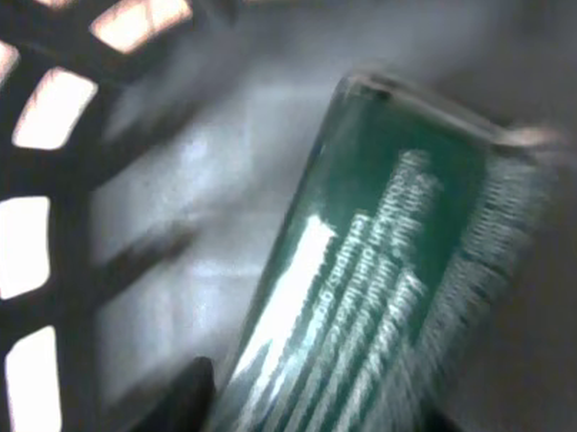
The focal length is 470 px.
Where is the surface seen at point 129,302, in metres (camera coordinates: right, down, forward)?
(-0.039, 0.021, 0.112)

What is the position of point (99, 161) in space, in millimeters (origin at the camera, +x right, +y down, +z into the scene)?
(-43, -12, 105)

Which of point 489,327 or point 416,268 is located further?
point 489,327

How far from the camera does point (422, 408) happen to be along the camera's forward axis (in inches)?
2.47

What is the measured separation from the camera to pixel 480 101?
0.344 ft

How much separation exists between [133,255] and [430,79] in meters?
0.08

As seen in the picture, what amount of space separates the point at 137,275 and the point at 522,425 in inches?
3.95

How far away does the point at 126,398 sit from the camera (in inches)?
4.52

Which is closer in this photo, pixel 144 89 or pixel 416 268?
pixel 416 268

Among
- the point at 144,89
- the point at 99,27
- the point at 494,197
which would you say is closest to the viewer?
the point at 494,197

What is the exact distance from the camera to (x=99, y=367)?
0.11 metres

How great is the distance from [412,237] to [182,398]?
0.05 meters

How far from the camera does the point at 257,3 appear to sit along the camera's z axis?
99 millimetres

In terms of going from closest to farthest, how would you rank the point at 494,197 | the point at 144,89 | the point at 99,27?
the point at 494,197 < the point at 99,27 < the point at 144,89

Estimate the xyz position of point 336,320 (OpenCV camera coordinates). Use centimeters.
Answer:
(0.7, 1.4, 6.4)

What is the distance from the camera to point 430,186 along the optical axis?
0.06 meters

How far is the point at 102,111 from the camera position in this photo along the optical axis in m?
0.10

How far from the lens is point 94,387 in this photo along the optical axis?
0.363 ft

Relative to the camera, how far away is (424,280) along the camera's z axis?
62 mm

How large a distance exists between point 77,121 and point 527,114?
0.10 metres

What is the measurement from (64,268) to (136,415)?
0.04m

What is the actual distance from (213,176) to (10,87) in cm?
4.5
